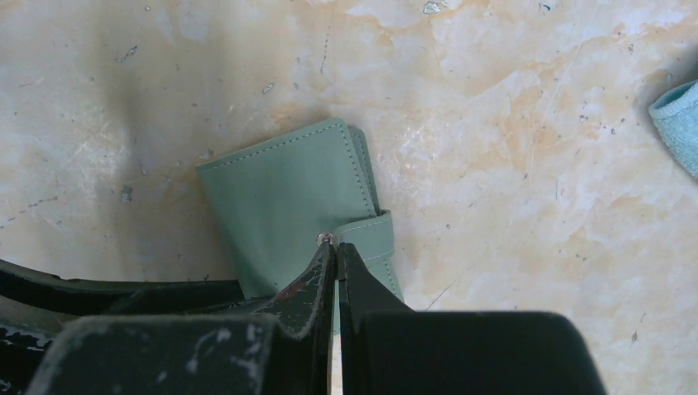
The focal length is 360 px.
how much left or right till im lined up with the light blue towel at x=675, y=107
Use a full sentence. To line the gripper up with the light blue towel, it needs to move 16.9cm to the right.
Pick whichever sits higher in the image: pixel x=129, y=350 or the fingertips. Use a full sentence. The fingertips are higher in the image.
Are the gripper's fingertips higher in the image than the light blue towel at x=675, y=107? No.
